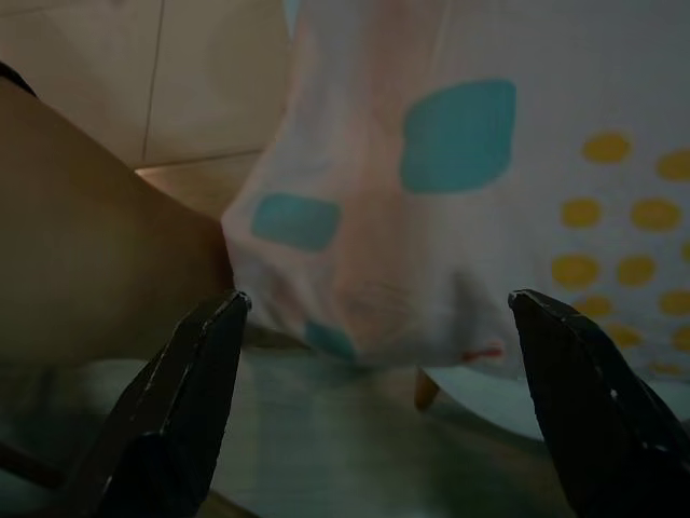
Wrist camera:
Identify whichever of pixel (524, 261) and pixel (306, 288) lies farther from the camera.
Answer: Out of pixel (524, 261) and pixel (306, 288), the one further from the camera is pixel (306, 288).
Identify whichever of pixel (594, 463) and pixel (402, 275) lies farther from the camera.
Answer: Out of pixel (594, 463) and pixel (402, 275), the one further from the camera is pixel (402, 275).
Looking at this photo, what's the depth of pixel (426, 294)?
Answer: Pixel (426, 294) has a depth from the camera of 6.6 in.
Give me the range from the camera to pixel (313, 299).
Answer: Pixel (313, 299) sits 7.4 in from the camera.
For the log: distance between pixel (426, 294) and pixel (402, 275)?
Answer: In the real scene, pixel (426, 294) and pixel (402, 275) are separated by 0.5 in, point to point.
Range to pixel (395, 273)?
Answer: The camera is separated from pixel (395, 273) by 7.0 in.
